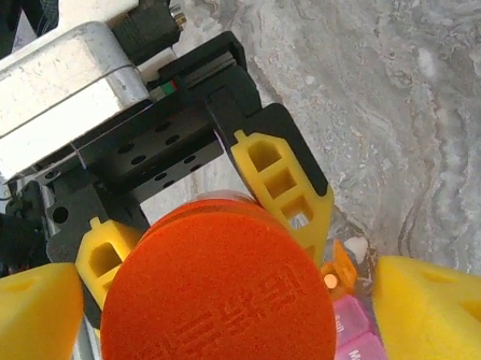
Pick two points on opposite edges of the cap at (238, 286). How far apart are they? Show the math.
Actual span ≈ 4.6 cm
Edges: (110, 286), (326, 286)
Apparent span = 326 - 110 = 216 px
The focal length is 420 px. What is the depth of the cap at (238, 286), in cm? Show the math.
Distance = focal length × actual span / apparent span = 420 × 4.6 / 216 = 8.9 cm
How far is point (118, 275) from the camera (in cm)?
8.9
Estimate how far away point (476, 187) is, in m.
0.320
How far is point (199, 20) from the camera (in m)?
0.595
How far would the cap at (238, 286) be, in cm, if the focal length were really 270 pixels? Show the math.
Distance = focal length × actual span / apparent span = 270 × 4.6 / 216 = 5.8 cm
